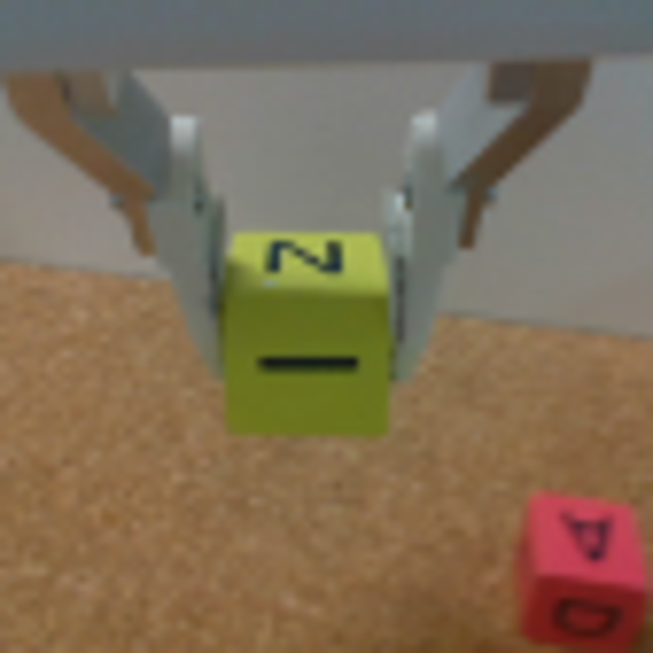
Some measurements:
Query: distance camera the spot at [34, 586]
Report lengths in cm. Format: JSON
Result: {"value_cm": 28.1}
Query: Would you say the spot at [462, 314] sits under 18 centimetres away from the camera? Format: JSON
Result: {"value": false}
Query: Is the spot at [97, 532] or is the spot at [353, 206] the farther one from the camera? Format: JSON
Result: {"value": "spot at [353, 206]"}
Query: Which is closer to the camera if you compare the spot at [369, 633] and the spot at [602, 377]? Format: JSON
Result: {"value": "spot at [369, 633]"}
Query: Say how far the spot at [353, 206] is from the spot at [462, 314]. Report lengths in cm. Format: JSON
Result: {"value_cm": 8.2}
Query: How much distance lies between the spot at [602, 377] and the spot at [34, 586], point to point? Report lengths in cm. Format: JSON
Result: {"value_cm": 26.8}
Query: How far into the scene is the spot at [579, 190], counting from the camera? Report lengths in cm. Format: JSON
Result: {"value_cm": 39.3}
